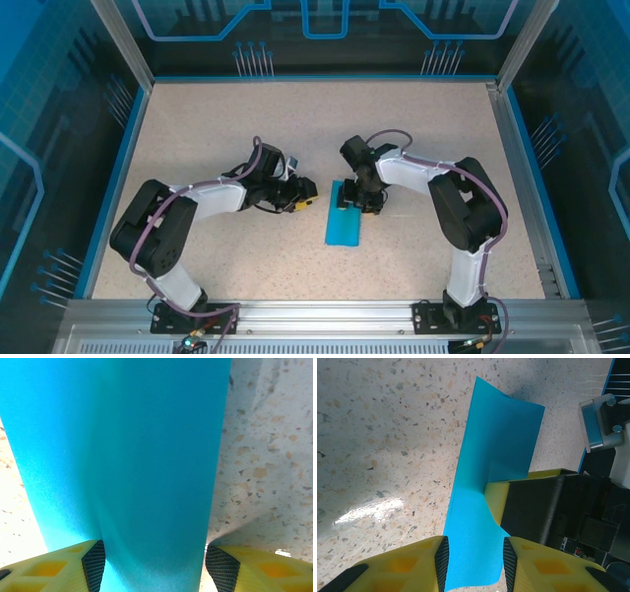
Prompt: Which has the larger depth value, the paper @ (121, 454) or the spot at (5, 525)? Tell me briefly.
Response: The farther one is the spot at (5, 525).

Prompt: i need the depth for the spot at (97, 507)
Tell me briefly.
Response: Estimated at 8.3 cm.

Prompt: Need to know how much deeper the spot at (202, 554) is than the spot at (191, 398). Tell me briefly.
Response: Estimated 2.7 cm.

